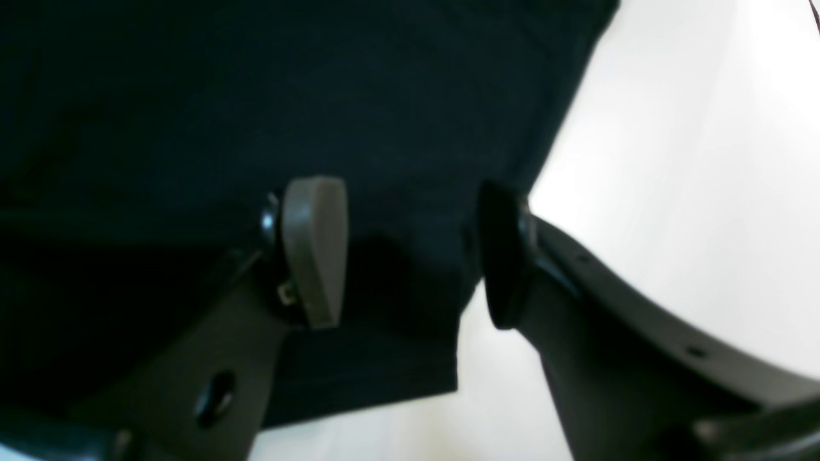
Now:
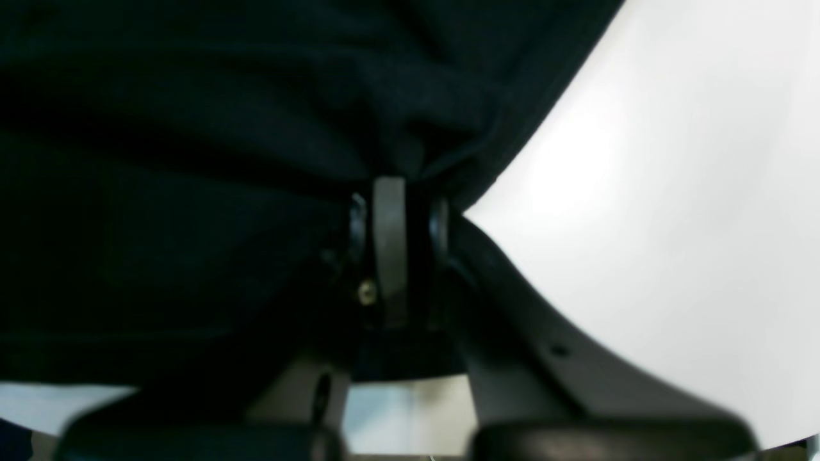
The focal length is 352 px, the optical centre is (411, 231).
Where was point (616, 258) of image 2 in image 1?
hidden
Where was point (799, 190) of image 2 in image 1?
[685, 283]
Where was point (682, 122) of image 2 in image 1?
[597, 243]
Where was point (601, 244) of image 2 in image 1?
hidden
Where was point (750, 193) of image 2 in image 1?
[651, 288]
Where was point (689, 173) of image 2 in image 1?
hidden
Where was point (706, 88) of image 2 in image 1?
[609, 220]
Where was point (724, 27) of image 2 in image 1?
[615, 180]
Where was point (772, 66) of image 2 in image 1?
[651, 202]
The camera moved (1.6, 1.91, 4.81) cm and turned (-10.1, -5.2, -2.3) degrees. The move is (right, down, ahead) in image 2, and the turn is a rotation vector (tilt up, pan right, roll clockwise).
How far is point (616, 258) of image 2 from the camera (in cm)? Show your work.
In image 1: hidden, so can't triangulate
Estimated depth ~ 13.4 cm
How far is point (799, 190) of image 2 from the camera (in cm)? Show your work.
In image 1: (685, 283)
Lens distortion: too large to triangulate
Estimated depth ~ 14.0 cm
